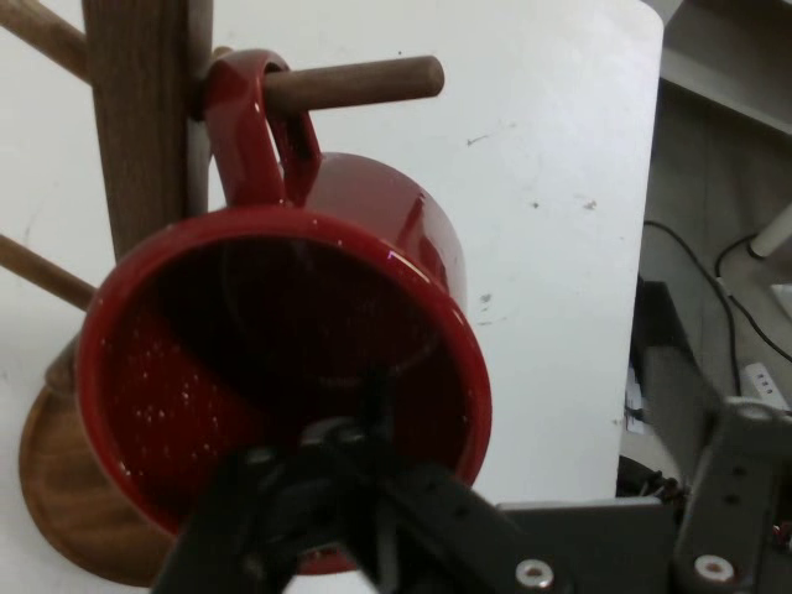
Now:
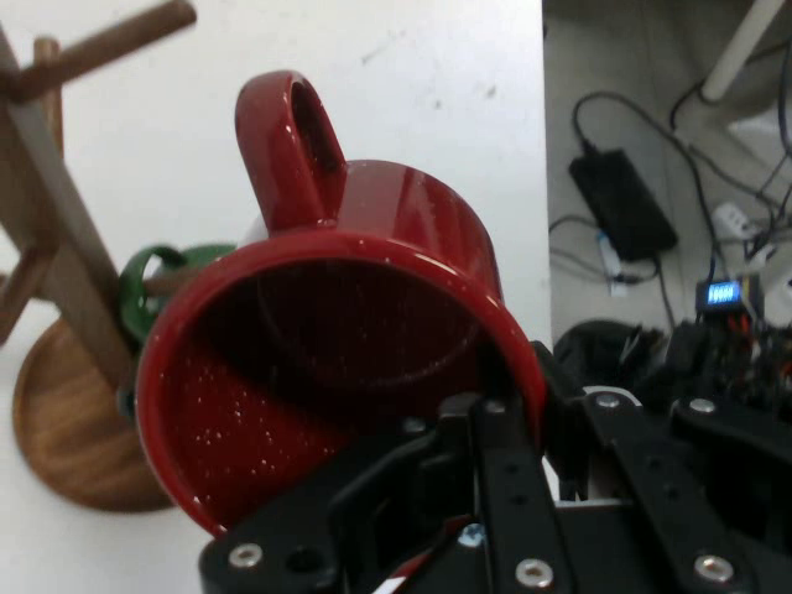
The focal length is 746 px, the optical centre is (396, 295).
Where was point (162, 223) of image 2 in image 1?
hidden
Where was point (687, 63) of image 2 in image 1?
[741, 214]
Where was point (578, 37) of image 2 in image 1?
hidden
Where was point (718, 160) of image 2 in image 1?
[755, 316]
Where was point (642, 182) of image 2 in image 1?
[679, 321]
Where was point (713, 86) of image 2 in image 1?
[763, 241]
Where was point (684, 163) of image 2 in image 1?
[722, 312]
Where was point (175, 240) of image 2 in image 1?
hidden
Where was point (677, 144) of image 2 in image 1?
[718, 290]
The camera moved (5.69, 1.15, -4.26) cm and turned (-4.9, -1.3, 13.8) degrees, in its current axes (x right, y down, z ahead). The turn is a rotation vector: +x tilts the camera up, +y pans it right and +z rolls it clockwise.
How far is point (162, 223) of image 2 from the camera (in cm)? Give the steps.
Match in image 1: hidden, so can't triangulate
Depth: about 50.2 cm
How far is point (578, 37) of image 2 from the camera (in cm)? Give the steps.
Match in image 1: hidden, so can't triangulate
Depth: about 134.9 cm
